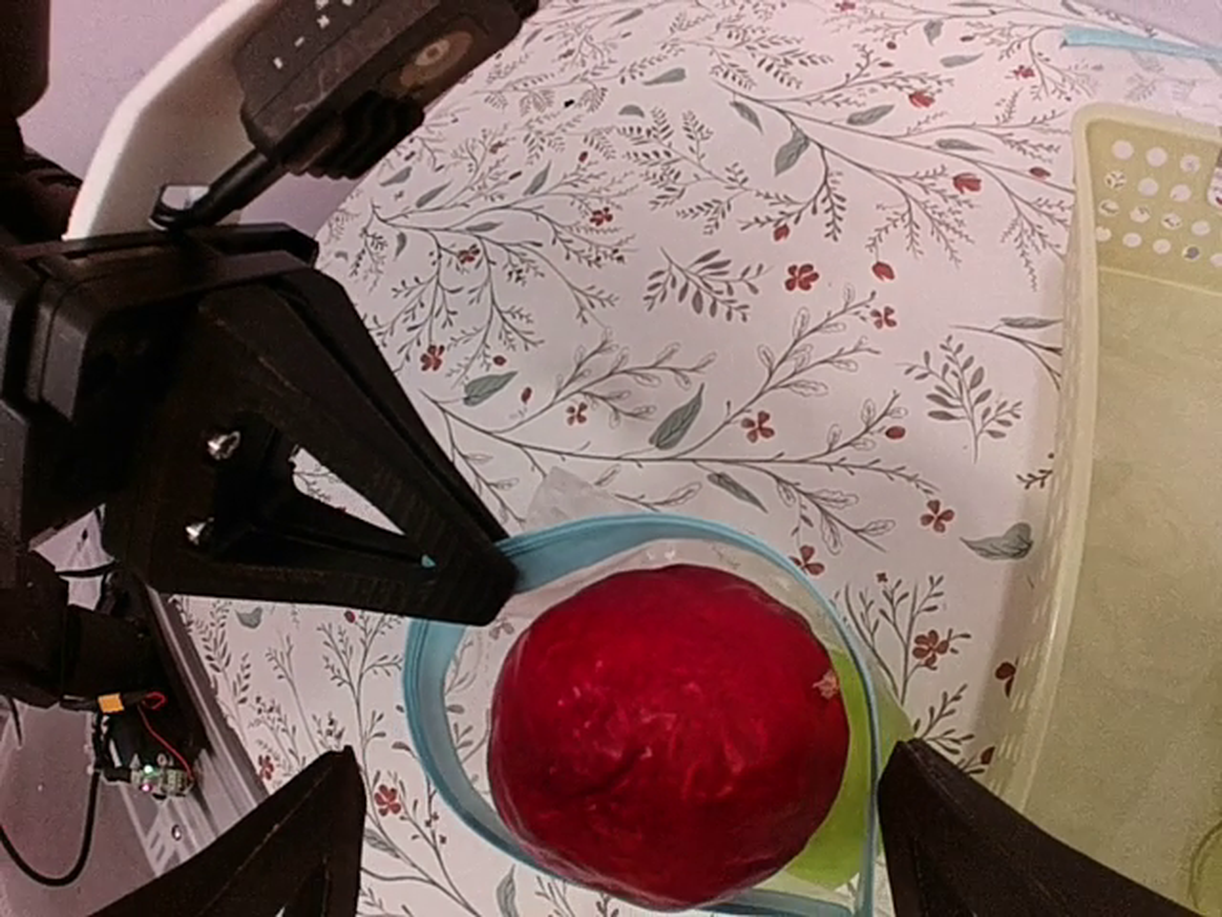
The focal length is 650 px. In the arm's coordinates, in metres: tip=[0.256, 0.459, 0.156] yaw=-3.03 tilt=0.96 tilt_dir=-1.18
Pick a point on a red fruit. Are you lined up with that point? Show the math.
Red fruit: at (669, 744)
Spot straight below the gripper: (627, 788)
Offset right in the image ≈ 0.007 m
Offset up in the image ≈ 0.007 m
Image right, in the arm's axes = (cos(yaw), sin(yaw)) = (cos(-3.03), sin(-3.03)) = (-0.994, -0.111)
Image up, in the arm's axes = (-sin(yaw), cos(yaw)) = (0.111, -0.994)
Move = offset right × image right + offset up × image up = 0.007 × (-0.994, -0.111) + 0.007 × (0.111, -0.994) = (-0.006, -0.008) m
New position = tip + move = (0.256, 0.459) + (-0.006, -0.008) = (0.250, 0.451) m
Distance to move = √((-0.006)² + (-0.008)²) = 0.010 m
Lined up (within 0.02 m)? 0.010 < 0.02, so yes
